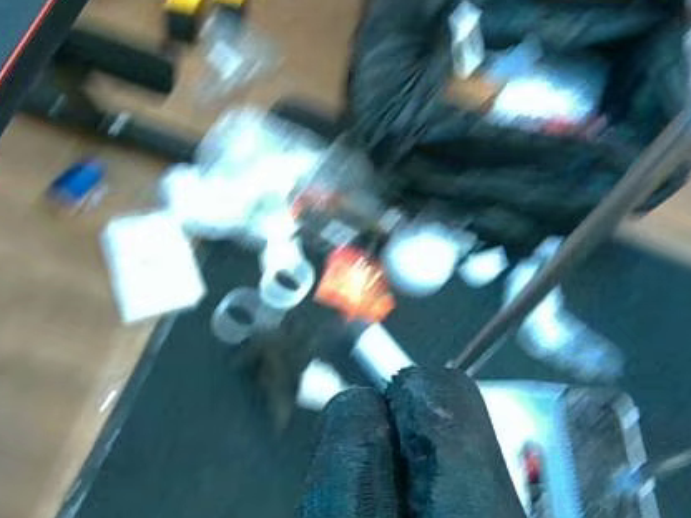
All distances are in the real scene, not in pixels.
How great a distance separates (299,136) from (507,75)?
0.327 m

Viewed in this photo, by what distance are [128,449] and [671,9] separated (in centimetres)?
97.9

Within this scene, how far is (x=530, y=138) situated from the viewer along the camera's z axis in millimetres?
903

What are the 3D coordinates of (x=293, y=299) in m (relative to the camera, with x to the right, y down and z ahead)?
(-0.069, 0.056, 0.910)

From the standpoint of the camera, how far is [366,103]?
2.831 ft

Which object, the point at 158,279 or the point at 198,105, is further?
the point at 198,105

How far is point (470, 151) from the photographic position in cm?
91.5

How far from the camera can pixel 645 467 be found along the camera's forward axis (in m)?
0.798

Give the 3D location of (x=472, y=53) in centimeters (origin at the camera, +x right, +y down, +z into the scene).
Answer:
(19.2, -30.7, 102.1)

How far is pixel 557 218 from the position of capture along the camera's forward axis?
962mm

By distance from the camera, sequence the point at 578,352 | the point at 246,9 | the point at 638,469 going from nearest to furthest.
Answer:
the point at 638,469, the point at 578,352, the point at 246,9

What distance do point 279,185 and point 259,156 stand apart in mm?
53

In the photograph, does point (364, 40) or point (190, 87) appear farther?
point (190, 87)

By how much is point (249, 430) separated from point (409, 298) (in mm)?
295

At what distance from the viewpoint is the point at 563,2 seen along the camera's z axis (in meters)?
1.010

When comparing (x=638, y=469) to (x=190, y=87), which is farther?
(x=190, y=87)

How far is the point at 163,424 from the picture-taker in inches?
31.32

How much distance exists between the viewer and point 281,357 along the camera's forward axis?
0.864m

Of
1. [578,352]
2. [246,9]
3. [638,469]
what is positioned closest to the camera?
[638,469]

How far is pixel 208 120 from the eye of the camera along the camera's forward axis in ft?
3.417

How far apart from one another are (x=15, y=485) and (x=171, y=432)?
17.6cm

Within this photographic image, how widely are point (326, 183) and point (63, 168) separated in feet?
1.209

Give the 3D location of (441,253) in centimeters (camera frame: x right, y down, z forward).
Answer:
(13.8, -0.7, 96.3)
